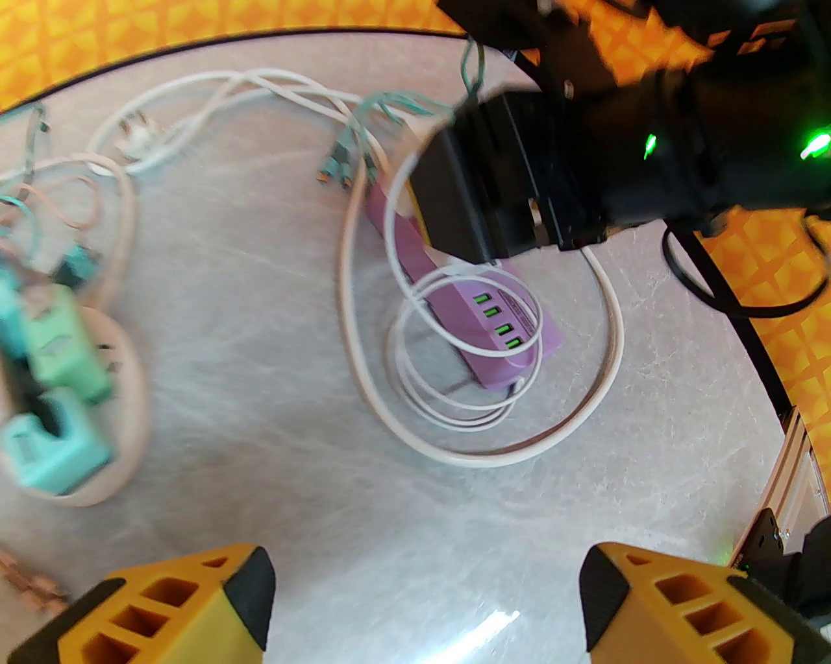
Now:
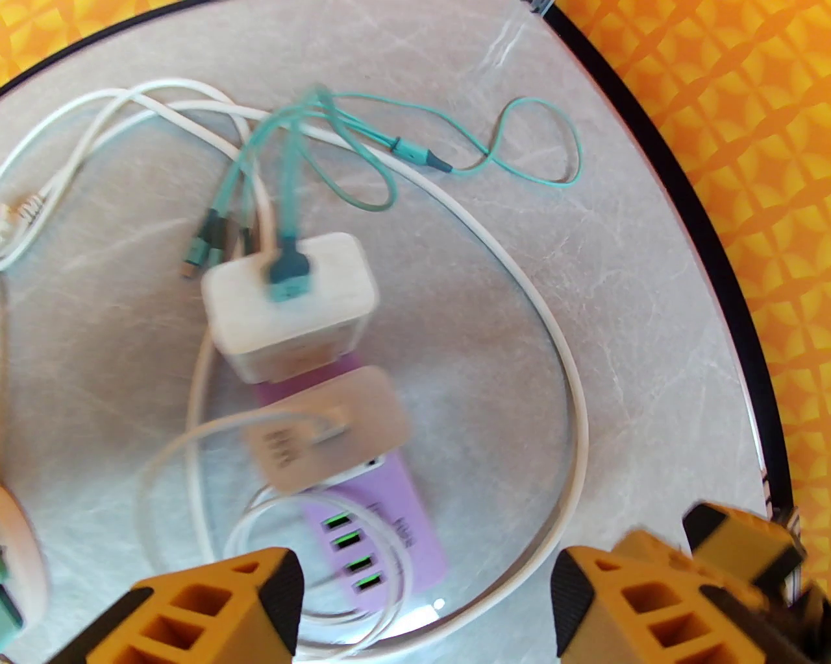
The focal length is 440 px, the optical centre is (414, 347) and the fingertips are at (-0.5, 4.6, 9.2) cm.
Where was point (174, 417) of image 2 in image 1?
[324, 263]
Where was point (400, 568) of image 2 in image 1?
[533, 335]
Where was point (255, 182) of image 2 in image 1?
[368, 135]
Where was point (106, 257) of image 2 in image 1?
[246, 167]
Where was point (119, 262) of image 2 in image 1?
[260, 170]
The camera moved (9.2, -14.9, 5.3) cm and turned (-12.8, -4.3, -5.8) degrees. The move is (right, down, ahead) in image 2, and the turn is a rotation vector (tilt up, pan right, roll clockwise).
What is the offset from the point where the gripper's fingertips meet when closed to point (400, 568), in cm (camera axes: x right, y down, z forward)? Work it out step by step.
Match in image 1: (533, 335)
Lens distortion: too large to triangulate
Depth by eye ≈ 17.5 cm
Right of the camera ≈ -0.6 cm
Down from the camera ≈ 9.8 cm
From the fingertips = (right, down, depth) - fingertips = (-0.6, 9.8, 17.5) - (-0.5, 4.6, 9.2) = (-0.1, 5.2, 8.3) cm
Would the fingertips close on that exact spot? no
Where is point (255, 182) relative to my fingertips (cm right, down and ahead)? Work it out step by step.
Match in image 1: (368, 135)
Lens distortion: too large to triangulate
Depth by eye ≈ 22.3 cm
Right of the camera ≈ -9.1 cm
Down from the camera ≈ -9.4 cm
From the fingertips = (right, down, depth) - fingertips = (-9.1, -9.4, 22.3) - (-0.5, 4.6, 9.2) = (-8.6, -14.0, 13.1) cm
Would the fingertips close on that exact spot? no
